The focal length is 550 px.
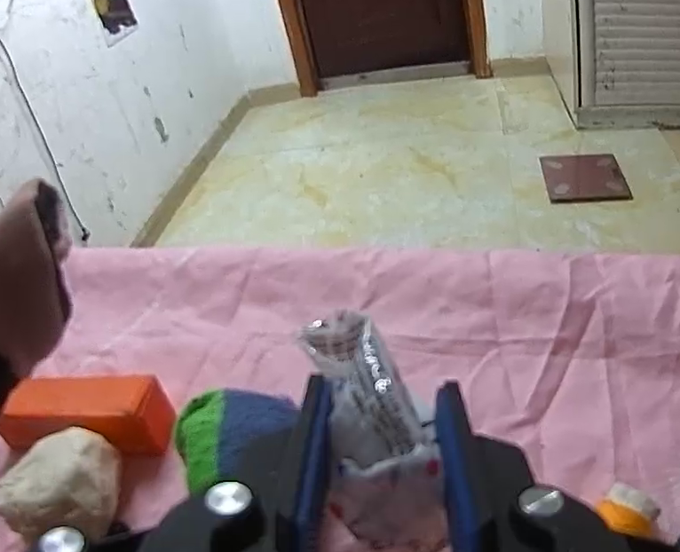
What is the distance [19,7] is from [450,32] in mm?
1833

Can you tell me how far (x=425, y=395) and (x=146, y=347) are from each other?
5.51 inches

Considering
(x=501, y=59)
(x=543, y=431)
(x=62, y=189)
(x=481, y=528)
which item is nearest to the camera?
(x=481, y=528)

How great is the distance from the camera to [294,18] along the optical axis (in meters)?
2.31

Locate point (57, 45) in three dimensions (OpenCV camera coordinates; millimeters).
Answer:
(-827, -654, 1326)

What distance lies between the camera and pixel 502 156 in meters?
1.77

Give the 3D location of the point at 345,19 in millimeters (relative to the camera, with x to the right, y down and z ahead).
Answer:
(12, -1187, 2339)

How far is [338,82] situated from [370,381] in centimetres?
260.2

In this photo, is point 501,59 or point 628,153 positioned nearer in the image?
point 628,153

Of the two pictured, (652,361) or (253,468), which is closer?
(253,468)

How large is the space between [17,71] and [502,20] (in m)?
1.95

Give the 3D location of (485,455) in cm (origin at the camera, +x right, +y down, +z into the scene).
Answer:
(2.7, 3.4, 9.6)

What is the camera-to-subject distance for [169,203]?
75.98 inches

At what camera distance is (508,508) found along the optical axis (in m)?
0.08

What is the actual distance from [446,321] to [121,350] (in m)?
0.16

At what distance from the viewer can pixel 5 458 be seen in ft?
0.71

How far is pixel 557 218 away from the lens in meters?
1.46

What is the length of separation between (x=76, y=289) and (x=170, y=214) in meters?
1.71

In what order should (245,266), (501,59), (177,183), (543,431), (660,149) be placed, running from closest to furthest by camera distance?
(543,431) < (245,266) < (660,149) < (177,183) < (501,59)

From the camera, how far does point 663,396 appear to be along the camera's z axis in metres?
0.17

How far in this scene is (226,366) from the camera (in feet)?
0.77

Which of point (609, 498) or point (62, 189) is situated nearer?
point (609, 498)

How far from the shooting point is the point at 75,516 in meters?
0.15
